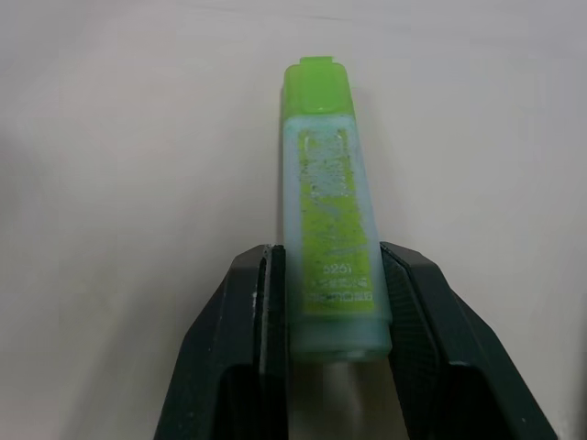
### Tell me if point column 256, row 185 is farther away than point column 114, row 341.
Yes

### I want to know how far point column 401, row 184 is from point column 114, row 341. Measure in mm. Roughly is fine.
103

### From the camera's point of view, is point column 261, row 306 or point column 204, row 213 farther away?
point column 204, row 213

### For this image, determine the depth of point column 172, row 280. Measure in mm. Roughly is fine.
104

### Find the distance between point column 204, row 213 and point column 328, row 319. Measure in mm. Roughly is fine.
59

